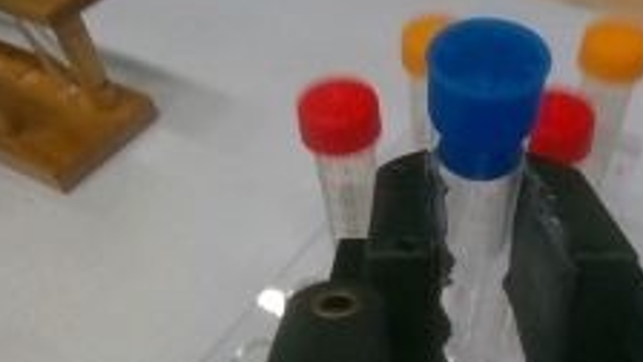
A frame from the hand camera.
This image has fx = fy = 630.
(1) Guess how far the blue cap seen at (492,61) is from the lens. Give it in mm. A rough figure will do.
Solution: 68 millimeters
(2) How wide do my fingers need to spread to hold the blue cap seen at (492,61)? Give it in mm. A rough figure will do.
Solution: 12 millimeters
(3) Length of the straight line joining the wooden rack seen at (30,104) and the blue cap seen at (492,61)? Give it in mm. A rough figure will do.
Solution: 346 millimeters
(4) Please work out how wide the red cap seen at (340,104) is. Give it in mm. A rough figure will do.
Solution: 19 millimeters
